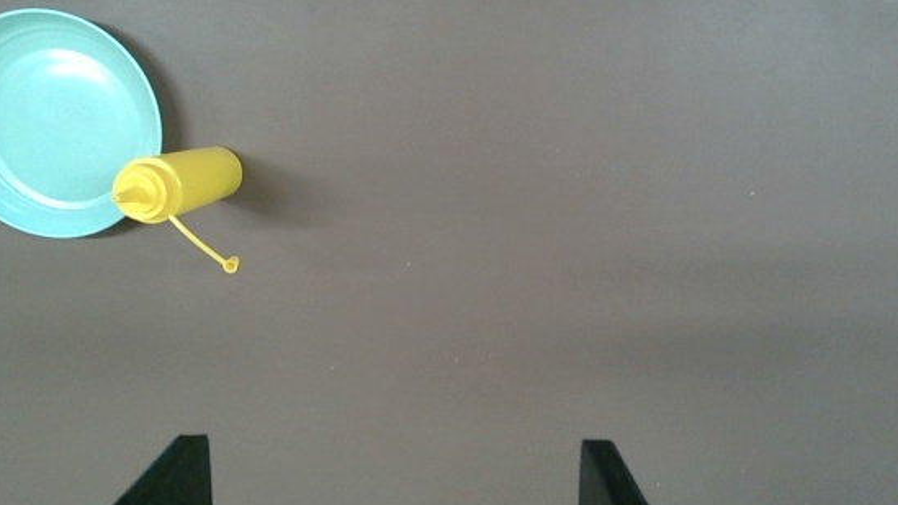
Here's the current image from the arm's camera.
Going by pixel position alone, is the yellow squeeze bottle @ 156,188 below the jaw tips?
No.
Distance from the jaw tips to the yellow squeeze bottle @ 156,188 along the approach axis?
27.7cm.
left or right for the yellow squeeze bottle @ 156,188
Left.
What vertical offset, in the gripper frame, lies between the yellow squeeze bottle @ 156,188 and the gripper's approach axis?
5.2cm up.
